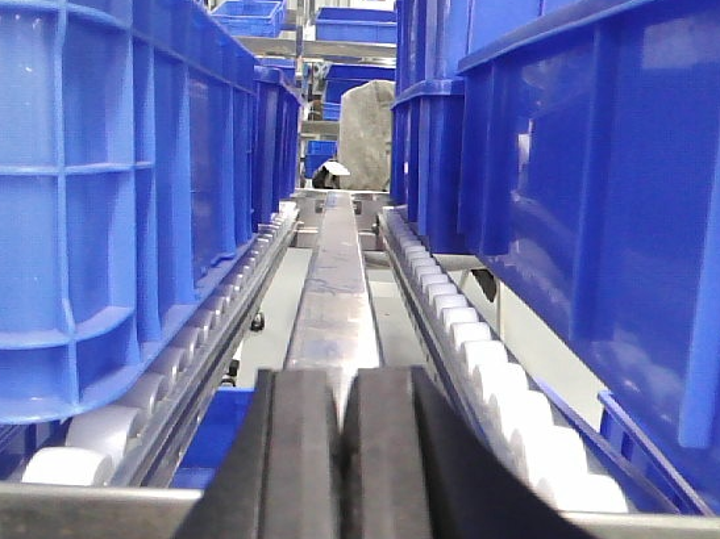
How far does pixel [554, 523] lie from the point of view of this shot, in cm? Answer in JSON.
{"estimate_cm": 7.0}

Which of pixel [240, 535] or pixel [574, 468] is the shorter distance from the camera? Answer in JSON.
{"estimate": "pixel [240, 535]"}

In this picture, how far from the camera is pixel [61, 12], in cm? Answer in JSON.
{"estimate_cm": 19.0}

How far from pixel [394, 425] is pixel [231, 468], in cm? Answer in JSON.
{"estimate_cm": 2.3}

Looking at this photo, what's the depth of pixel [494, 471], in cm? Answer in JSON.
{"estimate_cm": 8.0}

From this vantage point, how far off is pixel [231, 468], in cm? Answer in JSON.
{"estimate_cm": 8.2}

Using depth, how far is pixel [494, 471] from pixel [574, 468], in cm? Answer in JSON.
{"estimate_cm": 18.5}

